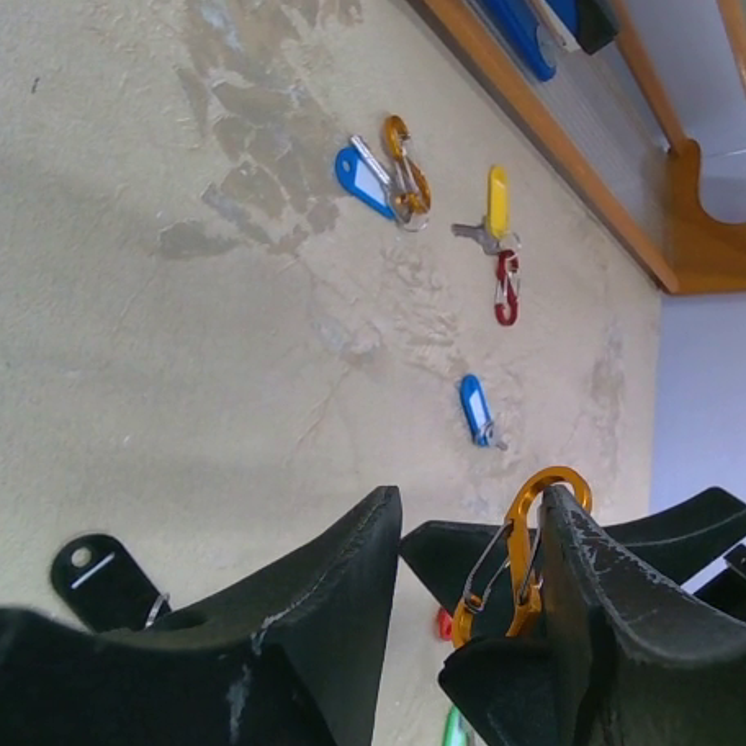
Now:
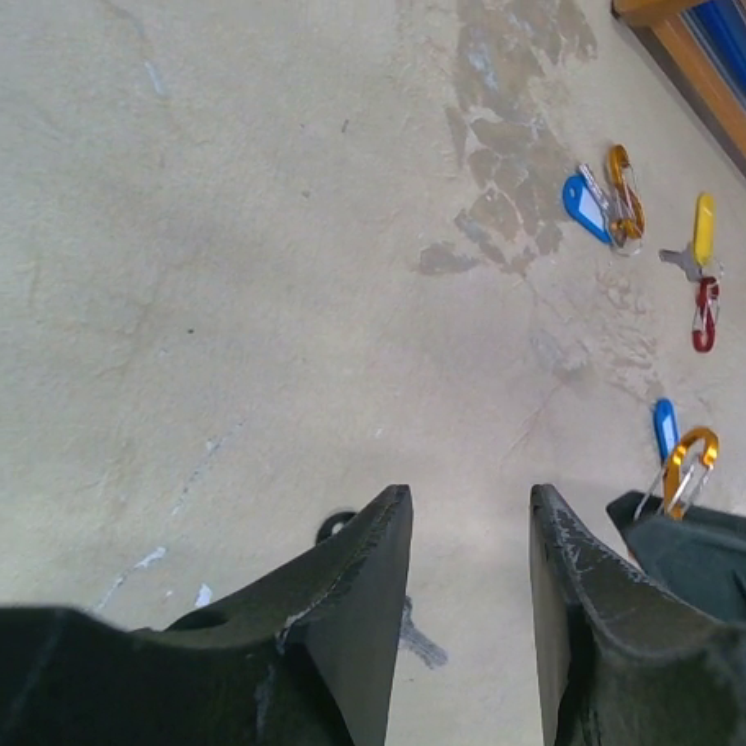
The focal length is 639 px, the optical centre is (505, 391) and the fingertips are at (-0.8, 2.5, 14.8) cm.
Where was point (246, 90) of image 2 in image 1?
out of view
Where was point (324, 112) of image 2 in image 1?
[1, 66]
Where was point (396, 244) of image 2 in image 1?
[126, 225]
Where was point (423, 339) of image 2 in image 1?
[175, 331]
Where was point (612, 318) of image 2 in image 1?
[405, 296]
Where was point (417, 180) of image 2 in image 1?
[148, 151]
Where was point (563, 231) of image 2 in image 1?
[339, 207]
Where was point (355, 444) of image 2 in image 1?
[95, 456]
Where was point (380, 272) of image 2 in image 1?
[107, 258]
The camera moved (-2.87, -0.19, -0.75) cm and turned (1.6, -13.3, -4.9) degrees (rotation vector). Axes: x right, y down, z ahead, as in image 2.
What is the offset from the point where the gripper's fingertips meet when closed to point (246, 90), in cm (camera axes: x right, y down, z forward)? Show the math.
Match in image 1: out of view, so can't triangulate
Estimated depth ≈ 20.2 cm
Right of the camera = (x − centre x) × depth / focal length = (246 − 505) × 20.2 / 639 = -8.2 cm
Down from the camera = (y − centre y) × depth / focal length = (90 − 391) × 20.2 / 639 = -9.5 cm
From the fingertips = (right, down, depth) − fingertips = (-8.2, -9.5, 20.2) − (-0.8, 2.5, 14.8) = (-7.4, -12.0, 5.4) cm
Between the fingers? no
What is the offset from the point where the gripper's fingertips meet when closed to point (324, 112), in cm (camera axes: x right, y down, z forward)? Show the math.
Match in image 1: (1, 66)
Lens distortion: small
With the camera's turn undone = (1, 66) rotated by (-1.6, 13.3, 4.9) degrees = (235, 98)
Parallax in x = 235 − 324 = -89 px
Pixels from centre = 235 − 505 = -270 px
Depth = (focal length × move right − pixels from centre × move ahead) / parallax = (639 × (-2.87) − (-270) × (-0.75)) / (-89) = (-1833.93 − 202.5) / (-89) = -2036.43 / (-89) = 22.9 cm
Right of the camera ≈ -6.5 cm
Down from the camera ≈ -10.1 cm
From the fingertips = (right, down, depth) − fingertips = (-6.5, -10.1, 22.9) − (-0.8, 2.5, 14.8) = (-5.7, -12.6, 8.1) cm
Between the fingers? no
